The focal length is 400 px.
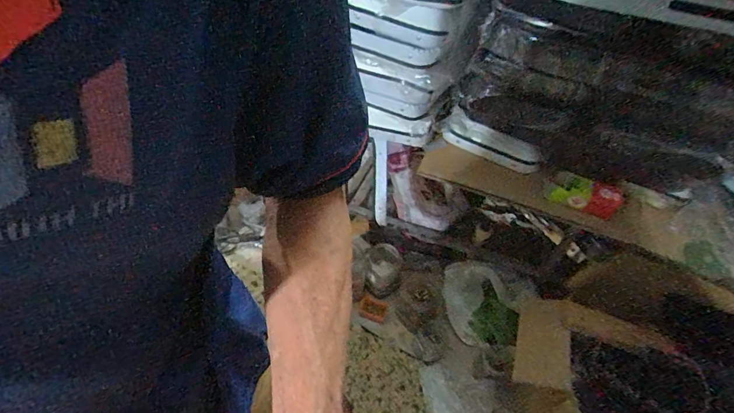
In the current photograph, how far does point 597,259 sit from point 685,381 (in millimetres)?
455

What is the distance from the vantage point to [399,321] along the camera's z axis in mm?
1428

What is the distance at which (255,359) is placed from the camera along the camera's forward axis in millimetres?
447

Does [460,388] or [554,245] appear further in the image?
[554,245]

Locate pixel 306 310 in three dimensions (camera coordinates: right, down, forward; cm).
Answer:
(-4.4, 7.5, 29.0)

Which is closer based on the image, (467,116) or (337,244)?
(337,244)

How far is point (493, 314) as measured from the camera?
140.6cm

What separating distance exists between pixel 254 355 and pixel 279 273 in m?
0.187

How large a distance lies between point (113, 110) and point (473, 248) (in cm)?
151.7

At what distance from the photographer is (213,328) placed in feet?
1.234

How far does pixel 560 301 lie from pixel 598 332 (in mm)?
157

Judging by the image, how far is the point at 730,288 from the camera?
89.1cm

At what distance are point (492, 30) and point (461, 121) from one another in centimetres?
26.0

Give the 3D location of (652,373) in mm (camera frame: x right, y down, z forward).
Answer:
(697, 408, 978)

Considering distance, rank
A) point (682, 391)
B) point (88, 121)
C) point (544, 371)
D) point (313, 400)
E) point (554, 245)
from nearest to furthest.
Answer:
point (88, 121), point (313, 400), point (682, 391), point (544, 371), point (554, 245)

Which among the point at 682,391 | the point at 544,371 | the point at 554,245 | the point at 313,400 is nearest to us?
the point at 313,400

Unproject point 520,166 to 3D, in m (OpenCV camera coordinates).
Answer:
(0.389, -0.102, 1.018)

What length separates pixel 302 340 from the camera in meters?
0.279

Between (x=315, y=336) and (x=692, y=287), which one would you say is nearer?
(x=315, y=336)

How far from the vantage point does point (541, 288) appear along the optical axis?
54.29 inches

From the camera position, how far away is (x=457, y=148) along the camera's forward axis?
1248 millimetres

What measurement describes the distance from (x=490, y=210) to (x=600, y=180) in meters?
0.810

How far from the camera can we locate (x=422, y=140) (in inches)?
45.41
